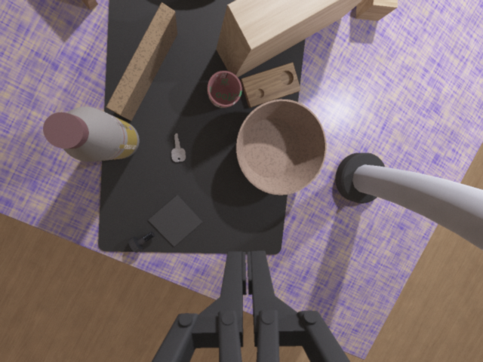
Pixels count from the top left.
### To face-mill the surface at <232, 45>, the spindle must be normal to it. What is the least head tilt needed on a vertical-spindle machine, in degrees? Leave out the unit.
90

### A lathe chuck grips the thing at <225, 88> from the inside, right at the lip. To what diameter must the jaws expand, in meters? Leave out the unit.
0.043

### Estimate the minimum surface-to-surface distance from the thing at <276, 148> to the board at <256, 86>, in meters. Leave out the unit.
0.019

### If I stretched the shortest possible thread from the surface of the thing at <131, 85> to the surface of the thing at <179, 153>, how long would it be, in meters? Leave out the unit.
0.064

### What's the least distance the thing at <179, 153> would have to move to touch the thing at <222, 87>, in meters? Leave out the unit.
0.071

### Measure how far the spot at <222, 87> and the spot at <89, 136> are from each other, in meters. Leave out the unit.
0.224

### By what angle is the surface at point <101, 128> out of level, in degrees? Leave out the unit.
66

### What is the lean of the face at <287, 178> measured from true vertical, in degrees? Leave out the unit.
22

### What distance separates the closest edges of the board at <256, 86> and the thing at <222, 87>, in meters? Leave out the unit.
0.018

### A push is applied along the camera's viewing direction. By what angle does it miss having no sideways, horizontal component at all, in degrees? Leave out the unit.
13

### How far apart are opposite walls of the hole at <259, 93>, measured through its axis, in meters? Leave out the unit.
0.014

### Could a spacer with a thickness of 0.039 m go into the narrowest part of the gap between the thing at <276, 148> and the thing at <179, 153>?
yes

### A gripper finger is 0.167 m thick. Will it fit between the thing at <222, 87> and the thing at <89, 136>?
no

